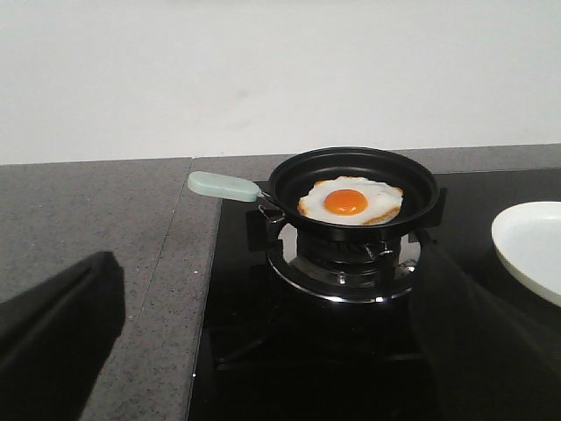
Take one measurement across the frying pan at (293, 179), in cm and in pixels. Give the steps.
Real size ~ 22.6 cm
Edge pixels: (188, 179), (436, 202)
Size in the image = sqrt((436 - 188)**2 + (202 - 179)**2) = 249 px
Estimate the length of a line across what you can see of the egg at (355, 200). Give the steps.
Real size ~ 9.9 cm
Edge pixels: (300, 197), (401, 204)
Size in the image = sqrt((401 - 300)**2 + (204 - 197)**2) = 101 px
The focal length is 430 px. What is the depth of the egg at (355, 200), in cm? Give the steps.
Distance = focal length * real size / size in the image = 430 * 9.9 / 101 = 42.1 cm
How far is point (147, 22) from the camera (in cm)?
60.6
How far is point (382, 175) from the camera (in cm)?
48.9
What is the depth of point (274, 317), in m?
0.389
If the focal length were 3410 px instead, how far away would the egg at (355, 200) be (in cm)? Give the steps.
Distance = focal length * real size / size in the image = 3410 * 9.9 / 101 = 334.2 cm
